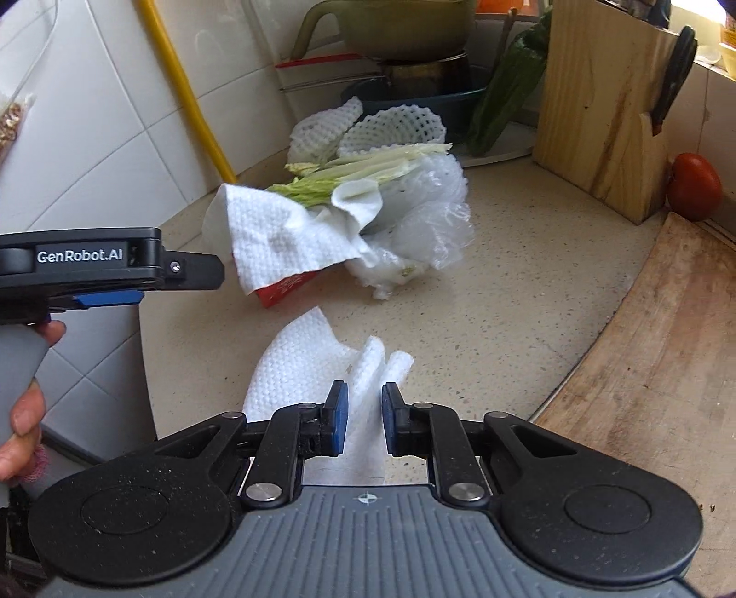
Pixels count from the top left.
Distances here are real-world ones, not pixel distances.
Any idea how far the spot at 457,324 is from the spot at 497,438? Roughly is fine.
Somewhere around 17 centimetres.

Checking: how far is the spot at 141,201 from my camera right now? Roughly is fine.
Maybe 31 centimetres.

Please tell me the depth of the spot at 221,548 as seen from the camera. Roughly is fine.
It's about 4 centimetres away.

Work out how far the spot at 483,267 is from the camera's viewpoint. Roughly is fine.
About 27 centimetres.

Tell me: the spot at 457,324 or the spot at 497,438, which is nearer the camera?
The spot at 497,438 is nearer the lens.

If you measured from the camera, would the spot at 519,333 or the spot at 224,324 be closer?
Should be the spot at 519,333.

